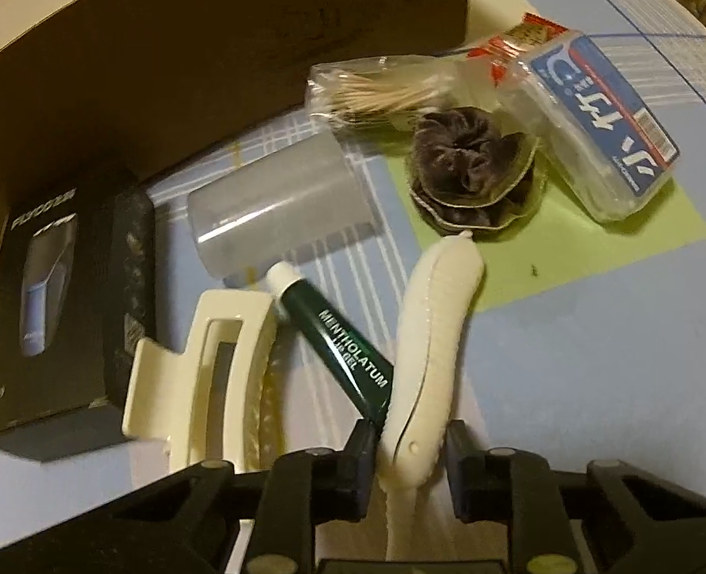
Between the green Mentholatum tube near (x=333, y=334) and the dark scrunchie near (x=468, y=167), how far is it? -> 8.7 centimetres
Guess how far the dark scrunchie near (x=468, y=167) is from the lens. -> 18.8 centimetres
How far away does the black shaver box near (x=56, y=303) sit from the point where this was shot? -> 16.8 centimetres
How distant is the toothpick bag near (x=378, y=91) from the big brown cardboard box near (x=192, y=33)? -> 9.5 centimetres
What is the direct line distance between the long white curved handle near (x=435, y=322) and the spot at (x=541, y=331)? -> 4.7 centimetres
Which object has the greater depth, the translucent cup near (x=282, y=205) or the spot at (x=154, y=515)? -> the translucent cup near (x=282, y=205)
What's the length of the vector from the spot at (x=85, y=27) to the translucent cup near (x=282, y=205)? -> 12.5 centimetres
